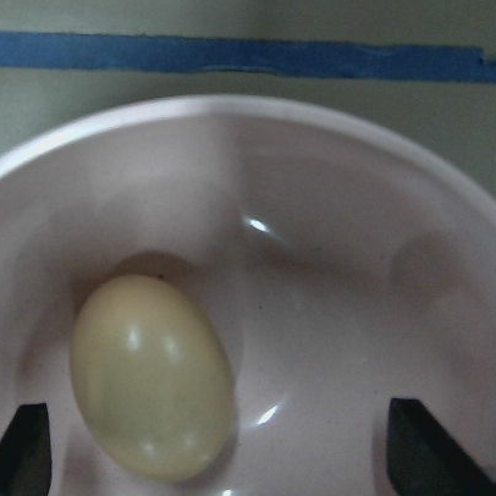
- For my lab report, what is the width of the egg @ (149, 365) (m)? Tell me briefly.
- Close to 0.042m.
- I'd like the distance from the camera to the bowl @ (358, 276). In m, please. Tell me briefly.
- 0.155m.
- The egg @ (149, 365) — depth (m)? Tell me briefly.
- About 0.144m.
